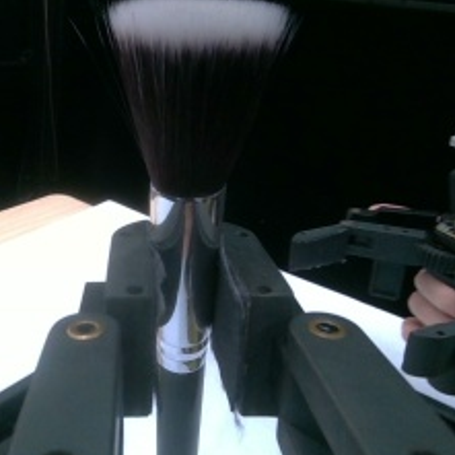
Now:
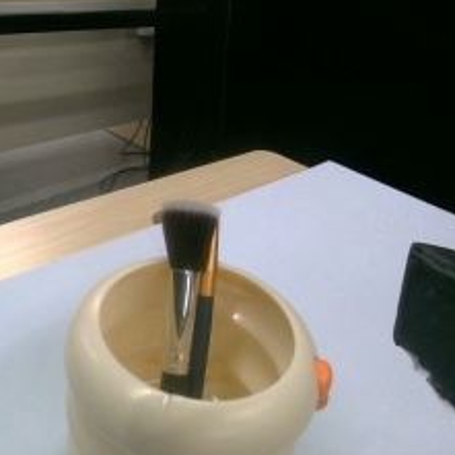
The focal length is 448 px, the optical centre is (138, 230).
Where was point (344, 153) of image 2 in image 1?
[160, 188]
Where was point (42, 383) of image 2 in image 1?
out of view
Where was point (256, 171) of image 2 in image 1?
[45, 214]
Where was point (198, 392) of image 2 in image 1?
out of view
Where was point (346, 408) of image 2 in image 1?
hidden
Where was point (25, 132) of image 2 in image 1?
out of view
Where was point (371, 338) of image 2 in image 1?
hidden
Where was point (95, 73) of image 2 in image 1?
out of view
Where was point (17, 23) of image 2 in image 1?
out of view
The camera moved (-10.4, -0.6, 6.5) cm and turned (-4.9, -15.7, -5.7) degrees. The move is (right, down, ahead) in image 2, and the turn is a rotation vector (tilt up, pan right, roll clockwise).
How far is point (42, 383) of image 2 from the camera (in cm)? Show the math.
Match in image 1: out of view, so can't triangulate
Estimated depth ~ 26.2 cm
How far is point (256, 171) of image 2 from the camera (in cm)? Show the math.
Match in image 1: (45, 214)
Lens distortion: small
Without the rotation = (45, 214) rotated by (4.9, 15.7, 5.7) degrees = (173, 173)
Shift in x = 173 - 256 = -83 px
Pixels from centre = 173 - 138 = 35 px
Depth = (focal length * move right - pixels from centre * move ahead) / shift = (448 * (-10.4) - 35 * 6.5) / (-83) = (-4659.2 - 227.5) / (-83) = -4886.7 / (-83) = 58.9 cm
